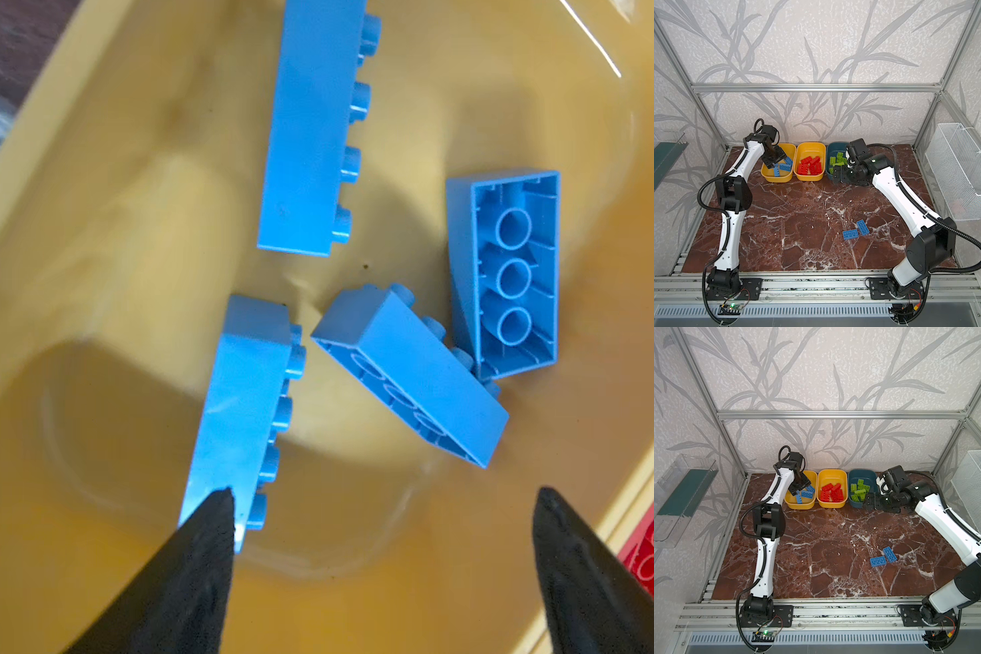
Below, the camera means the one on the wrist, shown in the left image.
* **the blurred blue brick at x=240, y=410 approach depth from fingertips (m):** 0.033
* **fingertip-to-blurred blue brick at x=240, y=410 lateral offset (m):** left 0.038
